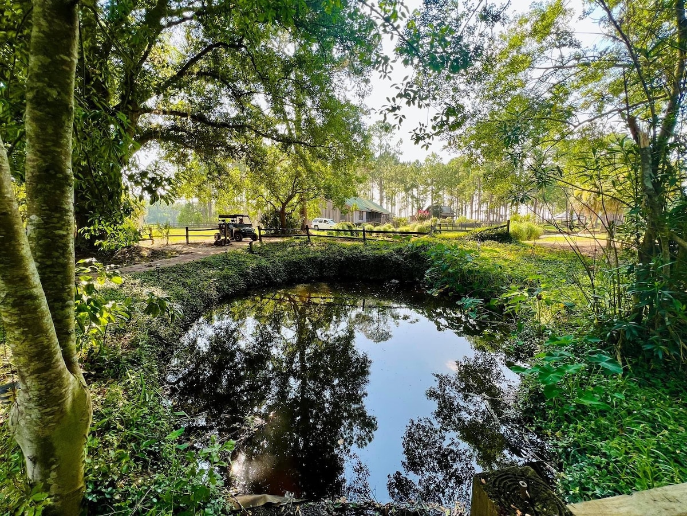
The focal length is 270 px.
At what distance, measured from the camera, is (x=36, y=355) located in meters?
1.14

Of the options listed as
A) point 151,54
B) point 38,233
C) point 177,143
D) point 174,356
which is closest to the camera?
point 38,233

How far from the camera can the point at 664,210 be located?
7.95 feet

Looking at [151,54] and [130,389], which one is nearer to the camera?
[130,389]

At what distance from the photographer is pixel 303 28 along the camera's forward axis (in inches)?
200

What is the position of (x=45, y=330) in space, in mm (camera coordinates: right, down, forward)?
(-1243, 302, 1143)

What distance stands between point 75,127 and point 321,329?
15.6ft

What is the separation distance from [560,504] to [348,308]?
617 cm

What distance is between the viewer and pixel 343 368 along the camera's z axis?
4203mm

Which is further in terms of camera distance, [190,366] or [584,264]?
[190,366]

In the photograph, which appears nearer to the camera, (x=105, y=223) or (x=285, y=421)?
(x=105, y=223)

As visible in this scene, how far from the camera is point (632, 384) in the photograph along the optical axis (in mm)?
2395

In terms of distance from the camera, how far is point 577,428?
2332mm

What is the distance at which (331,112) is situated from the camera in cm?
852

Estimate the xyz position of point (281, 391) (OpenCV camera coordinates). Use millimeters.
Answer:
(-800, 1730, 3559)

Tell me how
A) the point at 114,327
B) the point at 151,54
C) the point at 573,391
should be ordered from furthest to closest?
the point at 151,54 → the point at 114,327 → the point at 573,391

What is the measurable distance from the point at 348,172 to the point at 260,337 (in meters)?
8.56

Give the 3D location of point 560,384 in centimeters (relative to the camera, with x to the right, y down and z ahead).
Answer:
(219, 128, 277)

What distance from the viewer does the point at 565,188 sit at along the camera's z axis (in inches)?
114

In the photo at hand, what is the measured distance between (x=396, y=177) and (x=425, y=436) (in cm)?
4029

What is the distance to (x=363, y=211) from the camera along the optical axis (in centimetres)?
3075

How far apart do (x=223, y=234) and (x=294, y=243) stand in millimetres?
5294

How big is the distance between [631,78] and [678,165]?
48.9 inches
